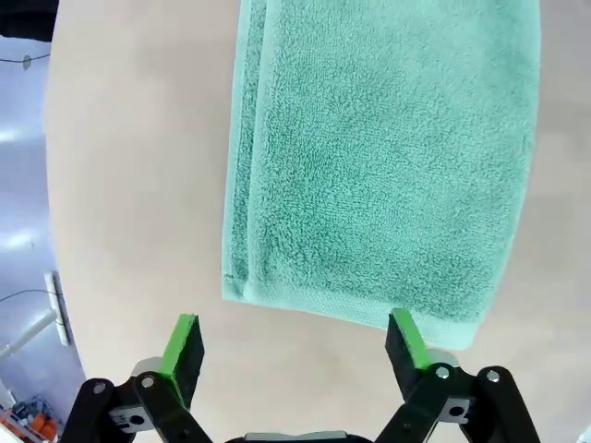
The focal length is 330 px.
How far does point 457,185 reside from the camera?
18.3 cm

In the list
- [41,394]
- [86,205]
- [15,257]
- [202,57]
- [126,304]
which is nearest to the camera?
[202,57]

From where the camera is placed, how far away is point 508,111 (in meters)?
0.162

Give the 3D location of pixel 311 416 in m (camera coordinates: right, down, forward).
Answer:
(0.015, 0.166, 0.261)

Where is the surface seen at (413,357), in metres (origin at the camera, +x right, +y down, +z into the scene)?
(0.041, 0.045, 0.105)

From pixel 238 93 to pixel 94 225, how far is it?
159 mm

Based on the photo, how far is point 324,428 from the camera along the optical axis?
0.867 feet

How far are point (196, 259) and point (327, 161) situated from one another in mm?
114

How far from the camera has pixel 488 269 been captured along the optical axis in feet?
0.636

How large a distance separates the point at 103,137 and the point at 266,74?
0.130 m

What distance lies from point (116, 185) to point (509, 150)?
267 mm

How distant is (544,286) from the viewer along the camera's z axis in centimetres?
19.0

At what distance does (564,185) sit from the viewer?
0.550ft

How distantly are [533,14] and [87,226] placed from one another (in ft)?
1.185

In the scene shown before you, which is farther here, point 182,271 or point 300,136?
point 182,271

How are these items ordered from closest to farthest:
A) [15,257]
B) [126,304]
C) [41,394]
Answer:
[126,304]
[15,257]
[41,394]

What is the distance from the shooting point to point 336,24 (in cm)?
16.6

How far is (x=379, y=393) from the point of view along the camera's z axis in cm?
24.1

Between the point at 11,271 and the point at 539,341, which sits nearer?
the point at 539,341

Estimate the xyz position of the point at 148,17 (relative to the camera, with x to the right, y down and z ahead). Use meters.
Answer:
(-0.099, -0.143, 0.180)

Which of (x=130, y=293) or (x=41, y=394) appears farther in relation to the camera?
(x=41, y=394)

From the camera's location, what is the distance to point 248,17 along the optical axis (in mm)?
172

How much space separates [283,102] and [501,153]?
0.441 feet
